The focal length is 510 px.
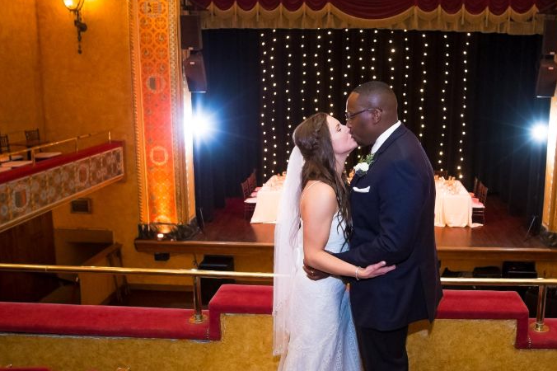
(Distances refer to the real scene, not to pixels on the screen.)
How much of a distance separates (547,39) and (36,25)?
919cm

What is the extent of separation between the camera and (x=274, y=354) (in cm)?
278

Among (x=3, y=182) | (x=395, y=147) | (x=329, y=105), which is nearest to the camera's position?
(x=395, y=147)

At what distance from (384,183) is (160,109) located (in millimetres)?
7915

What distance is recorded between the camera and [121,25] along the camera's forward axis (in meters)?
9.41

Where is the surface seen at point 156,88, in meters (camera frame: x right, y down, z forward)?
(-2.13, -1.76, 9.50)

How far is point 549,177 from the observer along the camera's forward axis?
8.56 metres

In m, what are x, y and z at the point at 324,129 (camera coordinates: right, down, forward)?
(0.22, -0.27, 2.38)

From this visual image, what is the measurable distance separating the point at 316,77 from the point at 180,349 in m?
9.52

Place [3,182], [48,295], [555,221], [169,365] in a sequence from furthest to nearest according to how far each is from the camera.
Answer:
[48,295]
[555,221]
[3,182]
[169,365]

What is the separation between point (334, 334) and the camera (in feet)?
8.45

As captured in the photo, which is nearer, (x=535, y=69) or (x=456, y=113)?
(x=535, y=69)

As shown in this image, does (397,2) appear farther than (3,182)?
Yes

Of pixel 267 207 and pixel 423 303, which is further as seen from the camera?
pixel 267 207

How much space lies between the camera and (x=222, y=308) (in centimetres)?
292

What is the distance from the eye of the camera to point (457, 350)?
108 inches

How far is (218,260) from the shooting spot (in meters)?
9.15

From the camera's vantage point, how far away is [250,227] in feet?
33.8

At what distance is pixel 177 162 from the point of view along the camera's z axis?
31.7 ft

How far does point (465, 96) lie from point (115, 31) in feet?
24.5

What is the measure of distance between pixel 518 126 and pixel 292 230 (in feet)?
31.3

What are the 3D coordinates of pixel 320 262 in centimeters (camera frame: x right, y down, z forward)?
(20, 34, 229)

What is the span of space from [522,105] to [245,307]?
944 cm
